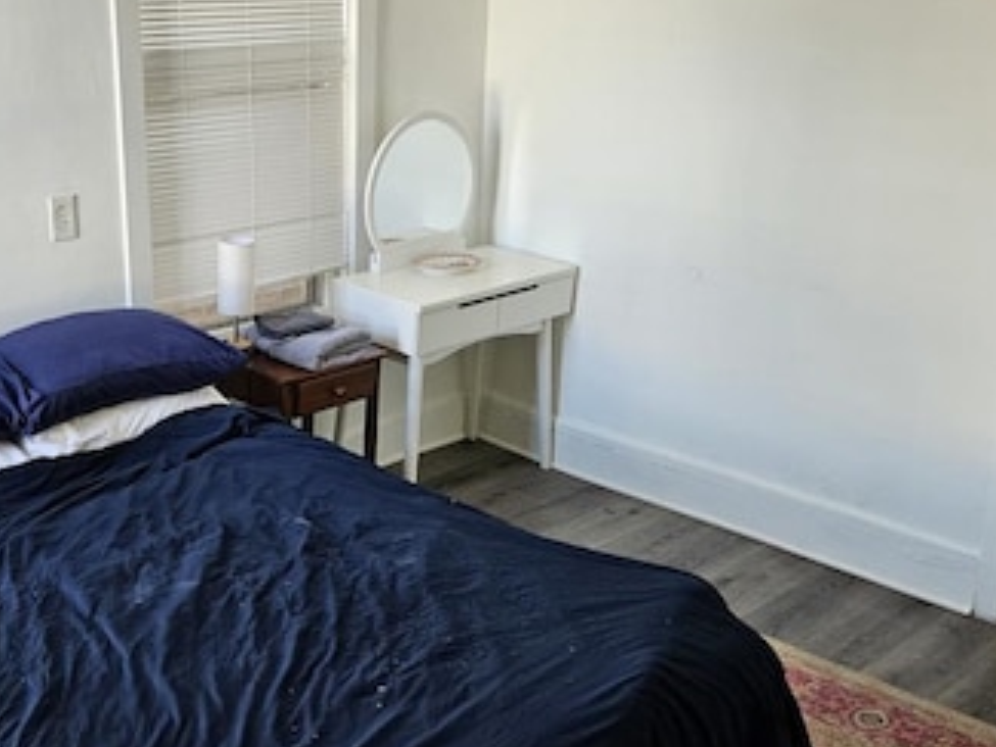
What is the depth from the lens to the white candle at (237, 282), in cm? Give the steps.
Edges: (236, 235), (236, 320)
Actual span parallel to the image plane ≈ 24.4 cm
Span in the image = 320 − 235 = 85 px
Focal length ≈ 1300 px
Distance = focal length × actual span ÷ span in the image = 1300 × 24.4 ÷ 85 = 373.2 cm
